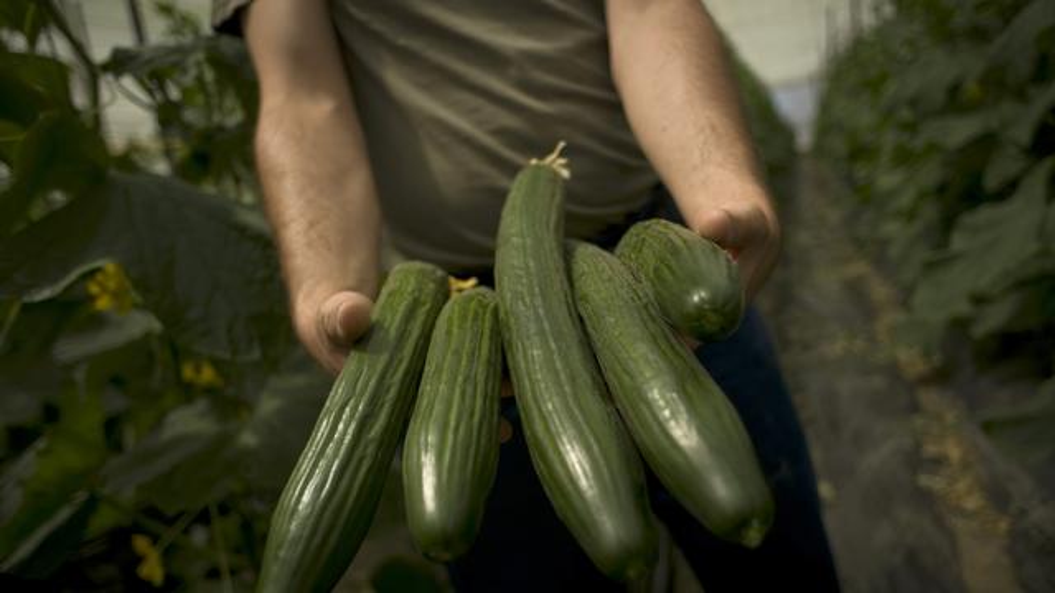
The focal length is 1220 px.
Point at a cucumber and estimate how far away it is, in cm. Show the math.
Position in the image: (567, 384)
Edges: (518, 173), (617, 578)
Size in pixels = √((617 − 518)² + (578 − 173)²) = 417 px
Actual size ≈ 24.8 cm
Distance = focal length × actual size ÷ size in pixels = 1220 × 24.8 ÷ 417 = 72.6 cm
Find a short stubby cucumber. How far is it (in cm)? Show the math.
Position in the image: (671, 401)
Edges: (572, 242), (757, 542)
Size in pixels = √((757 − 572)² + (542 − 242)²) = 352 px
Actual size ≈ 20.1 cm
Distance = focal length × actual size ÷ size in pixels = 1220 × 20.1 ÷ 352 = 69.7 cm
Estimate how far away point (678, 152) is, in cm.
95.2
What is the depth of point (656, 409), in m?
0.699
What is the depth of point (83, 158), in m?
1.031
